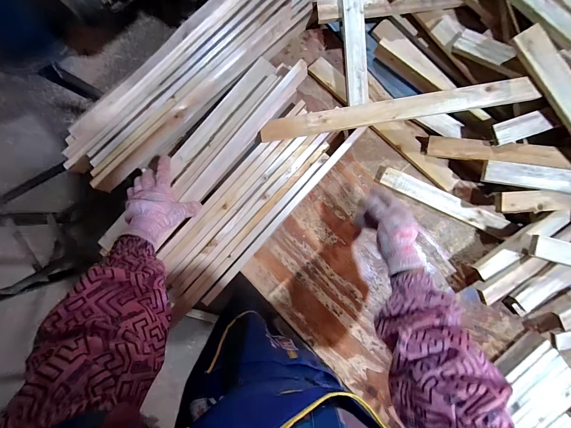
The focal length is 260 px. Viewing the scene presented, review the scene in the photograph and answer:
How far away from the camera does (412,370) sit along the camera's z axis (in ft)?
1.13

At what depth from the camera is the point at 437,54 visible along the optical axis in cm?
56.3

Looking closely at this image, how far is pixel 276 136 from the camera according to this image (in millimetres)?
530

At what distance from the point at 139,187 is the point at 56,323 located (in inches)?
10.53

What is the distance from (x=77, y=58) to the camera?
119.2 cm

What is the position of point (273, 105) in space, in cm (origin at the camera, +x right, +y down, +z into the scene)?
(-2.3, -20.7, 49.9)

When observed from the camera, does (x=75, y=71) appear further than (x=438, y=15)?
Yes

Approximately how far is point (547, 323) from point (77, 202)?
5.582 ft

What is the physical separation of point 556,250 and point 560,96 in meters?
0.27

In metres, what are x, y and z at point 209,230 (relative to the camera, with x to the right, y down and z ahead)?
(-0.156, 0.033, 0.536)

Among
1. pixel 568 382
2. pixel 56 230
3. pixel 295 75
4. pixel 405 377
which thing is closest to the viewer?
pixel 405 377

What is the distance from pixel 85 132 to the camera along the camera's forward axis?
0.52 meters

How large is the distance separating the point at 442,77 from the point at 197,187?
56.8 centimetres

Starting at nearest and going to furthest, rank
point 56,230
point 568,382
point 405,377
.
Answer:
point 405,377 → point 568,382 → point 56,230

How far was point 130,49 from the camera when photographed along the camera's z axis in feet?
4.12

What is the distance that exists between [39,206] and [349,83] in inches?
48.22

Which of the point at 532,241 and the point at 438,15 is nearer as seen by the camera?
the point at 532,241

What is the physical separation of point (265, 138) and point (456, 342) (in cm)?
45.2

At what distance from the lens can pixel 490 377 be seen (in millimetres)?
314

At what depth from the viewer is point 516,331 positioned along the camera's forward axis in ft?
1.85

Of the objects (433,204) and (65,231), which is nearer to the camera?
(433,204)

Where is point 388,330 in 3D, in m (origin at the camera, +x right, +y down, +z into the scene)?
(0.157, 0.178, 0.400)

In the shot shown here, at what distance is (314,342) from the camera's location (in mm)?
569
